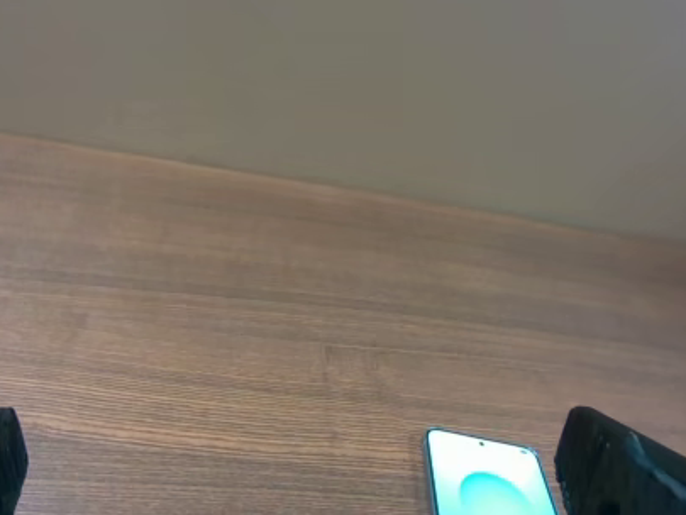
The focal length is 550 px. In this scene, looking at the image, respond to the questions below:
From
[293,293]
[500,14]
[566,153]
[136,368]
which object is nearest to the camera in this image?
[136,368]

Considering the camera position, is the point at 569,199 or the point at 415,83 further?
the point at 569,199

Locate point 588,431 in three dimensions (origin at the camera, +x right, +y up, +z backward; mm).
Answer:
(39, -28, -91)

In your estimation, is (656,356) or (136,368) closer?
(136,368)

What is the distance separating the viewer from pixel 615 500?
8.5 centimetres

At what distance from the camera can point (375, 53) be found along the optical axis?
1.872 ft

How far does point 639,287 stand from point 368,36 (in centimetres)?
38.6

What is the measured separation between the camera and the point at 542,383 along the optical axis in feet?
1.377

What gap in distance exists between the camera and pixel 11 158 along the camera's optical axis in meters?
0.514

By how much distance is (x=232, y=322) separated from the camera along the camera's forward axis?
38.9cm

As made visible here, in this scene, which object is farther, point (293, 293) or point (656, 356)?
point (656, 356)

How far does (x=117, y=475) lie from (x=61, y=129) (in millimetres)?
434

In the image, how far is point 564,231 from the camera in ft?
2.269

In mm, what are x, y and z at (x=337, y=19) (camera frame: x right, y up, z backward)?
(-6, 240, -548)

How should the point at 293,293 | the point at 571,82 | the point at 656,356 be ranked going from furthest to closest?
the point at 571,82 → the point at 656,356 → the point at 293,293

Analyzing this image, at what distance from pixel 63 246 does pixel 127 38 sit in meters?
0.240

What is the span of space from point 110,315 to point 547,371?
0.324 metres

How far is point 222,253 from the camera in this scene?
0.465 meters

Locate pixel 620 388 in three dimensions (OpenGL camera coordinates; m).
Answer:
(0.210, -0.100, -0.438)

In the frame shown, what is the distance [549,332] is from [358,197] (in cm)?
25.3

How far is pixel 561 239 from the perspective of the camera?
0.667 m

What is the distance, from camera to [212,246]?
469 millimetres

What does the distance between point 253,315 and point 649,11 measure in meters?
0.519
